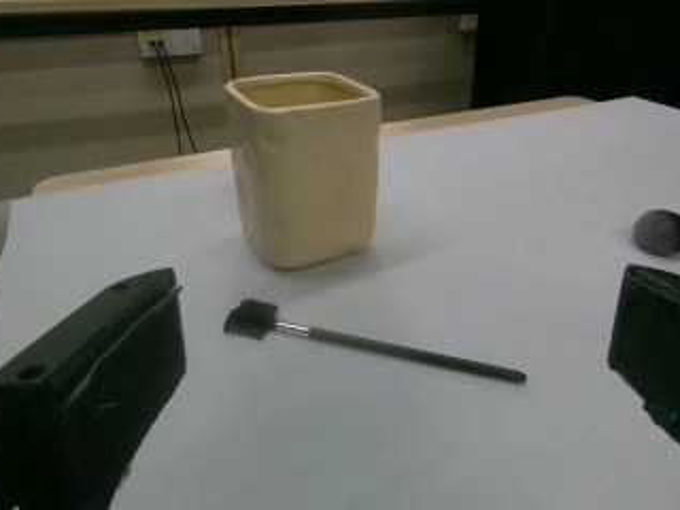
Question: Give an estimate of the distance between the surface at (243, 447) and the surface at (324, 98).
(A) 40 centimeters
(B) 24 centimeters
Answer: (B) 24 centimeters

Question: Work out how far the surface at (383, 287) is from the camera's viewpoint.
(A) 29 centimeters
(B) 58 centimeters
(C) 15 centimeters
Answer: (A) 29 centimeters

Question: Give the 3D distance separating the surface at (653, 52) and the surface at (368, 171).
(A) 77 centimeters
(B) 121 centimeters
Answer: (B) 121 centimeters

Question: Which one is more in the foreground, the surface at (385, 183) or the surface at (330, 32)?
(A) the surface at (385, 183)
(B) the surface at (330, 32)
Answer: (A) the surface at (385, 183)

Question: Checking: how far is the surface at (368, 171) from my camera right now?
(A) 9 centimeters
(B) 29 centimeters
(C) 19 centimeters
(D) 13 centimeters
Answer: (B) 29 centimeters

